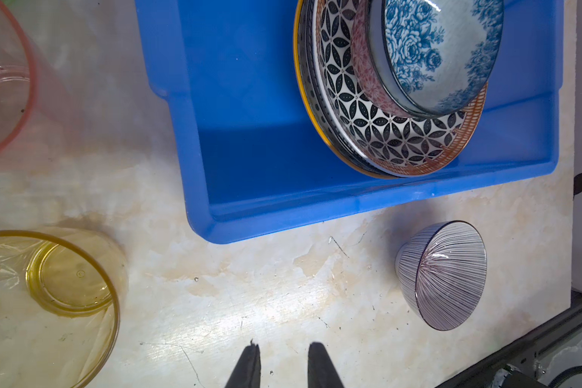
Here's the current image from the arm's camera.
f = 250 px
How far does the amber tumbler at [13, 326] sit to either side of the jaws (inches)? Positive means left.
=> 7.6
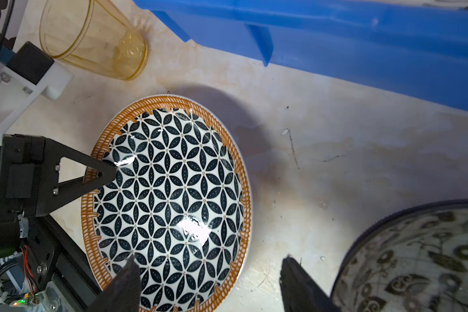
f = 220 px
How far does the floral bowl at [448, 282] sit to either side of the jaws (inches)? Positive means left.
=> -4.9
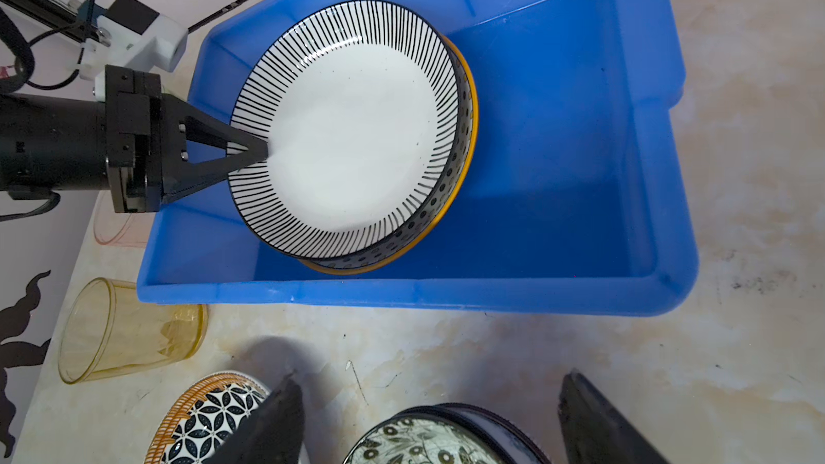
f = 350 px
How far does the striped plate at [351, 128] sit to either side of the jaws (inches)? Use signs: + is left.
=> 2.6
